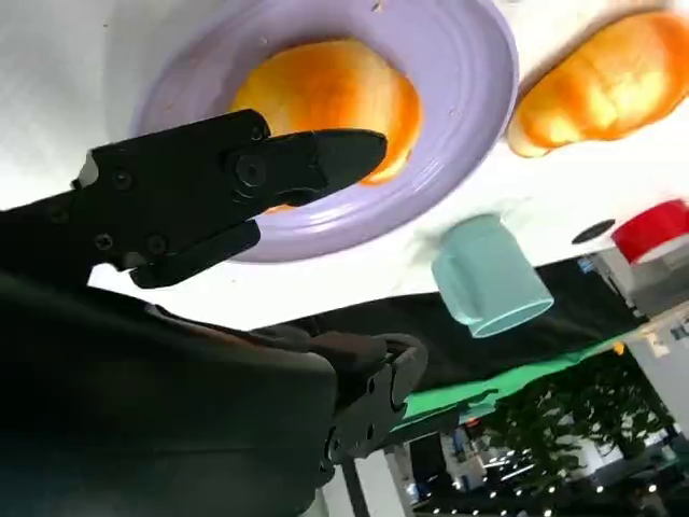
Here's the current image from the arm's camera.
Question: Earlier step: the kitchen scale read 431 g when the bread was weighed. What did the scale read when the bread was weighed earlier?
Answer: 431 g

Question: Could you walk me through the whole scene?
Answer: A black gripper extends from the left over a white tabletop, where one piece of bread sits on a purple plate and another lies directly on the table. A pale green mug and a red object are nearby. Beyond the table's edge there is dark and green material, with a cluttered indoor space and lights in the background.

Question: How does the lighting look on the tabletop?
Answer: Very bright, partly overexposed

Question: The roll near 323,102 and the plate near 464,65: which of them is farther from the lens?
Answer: the plate

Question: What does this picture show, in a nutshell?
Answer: A black robotic gripper reaches over a white table holding bread, a purple plate and a pale green mug.

